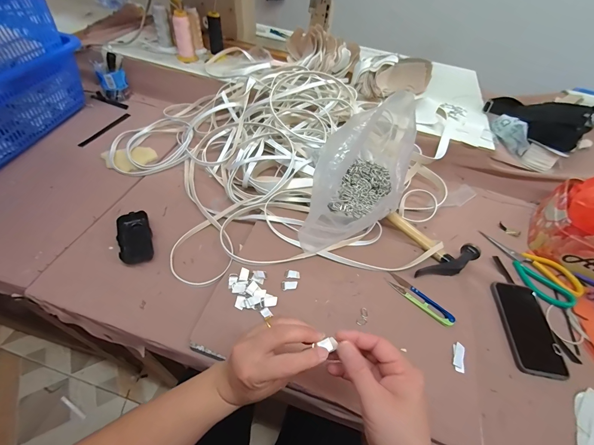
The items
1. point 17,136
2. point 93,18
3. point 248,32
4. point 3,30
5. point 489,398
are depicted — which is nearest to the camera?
point 489,398

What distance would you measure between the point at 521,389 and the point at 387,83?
684mm

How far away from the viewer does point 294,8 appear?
1.861 meters

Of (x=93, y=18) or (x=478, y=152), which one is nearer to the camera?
(x=478, y=152)

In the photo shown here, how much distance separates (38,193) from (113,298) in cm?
31.5

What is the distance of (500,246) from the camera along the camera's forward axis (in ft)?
1.896

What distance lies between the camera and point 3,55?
0.540m

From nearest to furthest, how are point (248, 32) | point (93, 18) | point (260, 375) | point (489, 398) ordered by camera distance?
1. point (260, 375)
2. point (489, 398)
3. point (248, 32)
4. point (93, 18)

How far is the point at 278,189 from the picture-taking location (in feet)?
1.802

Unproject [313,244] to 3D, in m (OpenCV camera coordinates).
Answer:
(0.031, 0.040, 0.509)

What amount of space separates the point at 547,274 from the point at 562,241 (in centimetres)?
7.1

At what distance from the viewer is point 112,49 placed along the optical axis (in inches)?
29.05

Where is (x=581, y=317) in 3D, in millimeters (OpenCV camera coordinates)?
(505, 168, 490)

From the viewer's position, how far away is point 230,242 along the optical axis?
20.26 inches

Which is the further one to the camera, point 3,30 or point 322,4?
point 322,4

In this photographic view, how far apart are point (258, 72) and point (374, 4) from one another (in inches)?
59.01

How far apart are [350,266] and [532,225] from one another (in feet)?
1.496

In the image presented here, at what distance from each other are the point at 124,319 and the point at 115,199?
0.907ft

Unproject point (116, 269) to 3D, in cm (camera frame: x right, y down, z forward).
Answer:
(-30.6, 7.9, 46.6)

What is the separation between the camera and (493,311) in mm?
472

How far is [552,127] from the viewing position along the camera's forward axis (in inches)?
26.14

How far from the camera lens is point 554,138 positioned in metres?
0.672
